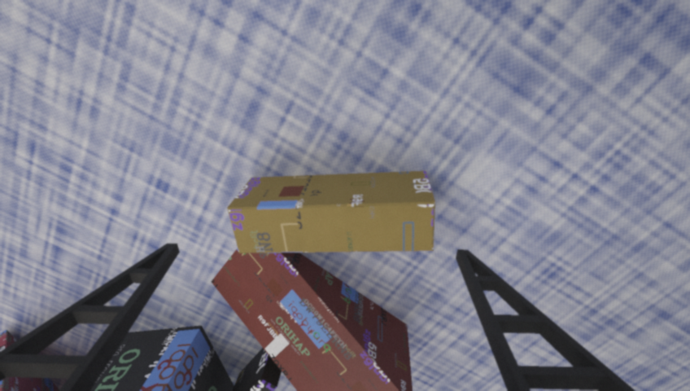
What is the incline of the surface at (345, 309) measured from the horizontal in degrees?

90

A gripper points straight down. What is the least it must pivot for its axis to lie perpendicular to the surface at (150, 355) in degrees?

90

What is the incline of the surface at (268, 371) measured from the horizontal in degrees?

89

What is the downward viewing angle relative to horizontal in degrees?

63

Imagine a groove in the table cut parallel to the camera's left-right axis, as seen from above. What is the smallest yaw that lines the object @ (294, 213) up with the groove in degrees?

5

